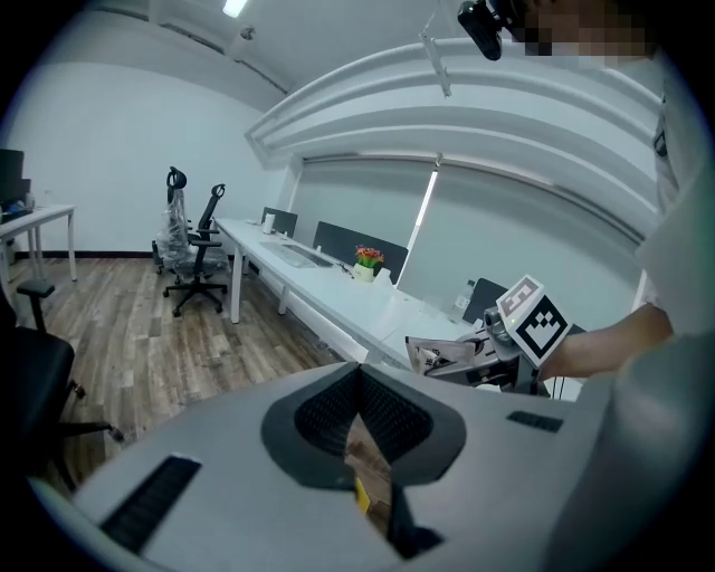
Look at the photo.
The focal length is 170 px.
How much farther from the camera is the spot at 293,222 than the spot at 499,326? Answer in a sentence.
Depth difference is 1.370 meters.
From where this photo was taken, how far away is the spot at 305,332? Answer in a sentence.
That's 1.537 meters.
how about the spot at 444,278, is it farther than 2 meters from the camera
no
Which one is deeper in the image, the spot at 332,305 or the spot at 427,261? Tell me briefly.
Probably the spot at 427,261.
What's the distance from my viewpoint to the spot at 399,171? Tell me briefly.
Around 1.258 meters.
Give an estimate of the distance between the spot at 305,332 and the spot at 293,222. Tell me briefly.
Roughly 1.071 meters in a straight line.
